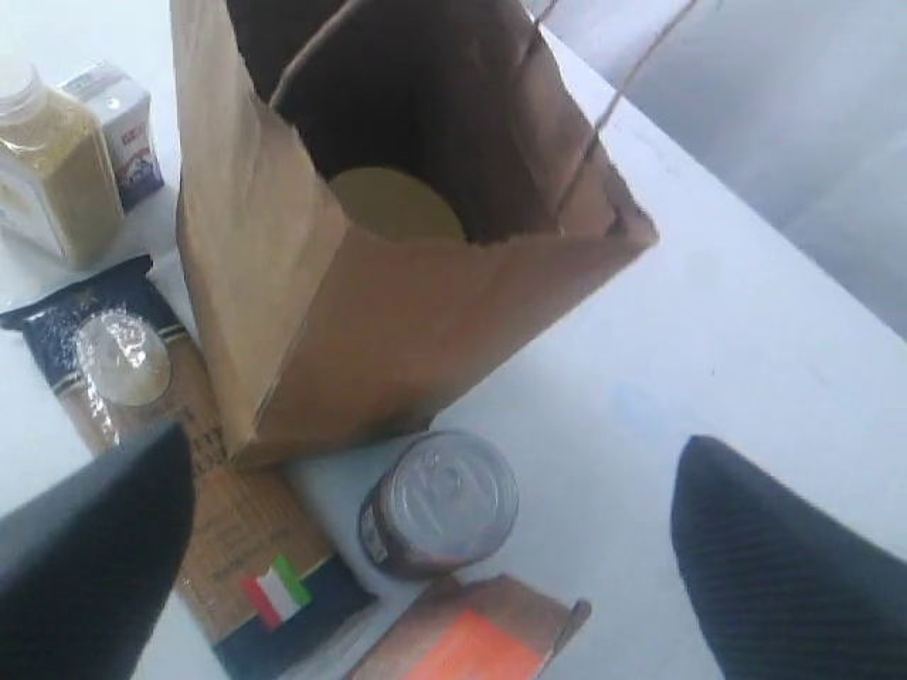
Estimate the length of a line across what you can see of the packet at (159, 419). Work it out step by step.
Physical size: about 29.2 cm
Edge pixels: (71, 285), (311, 651)
Apparent size = sqrt((311 - 71)^2 + (651 - 285)^2) = 438 px
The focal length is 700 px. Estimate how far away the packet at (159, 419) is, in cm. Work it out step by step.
Depth = focal length * physical size / apparent size = 700 * 29.2 / 438 = 46.7 cm
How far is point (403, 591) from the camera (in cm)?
46.3
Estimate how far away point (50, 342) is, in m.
0.470
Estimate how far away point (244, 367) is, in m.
0.376
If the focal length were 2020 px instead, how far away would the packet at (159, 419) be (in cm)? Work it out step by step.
Depth = focal length * physical size / apparent size = 2020 * 29.2 / 438 = 134.7 cm
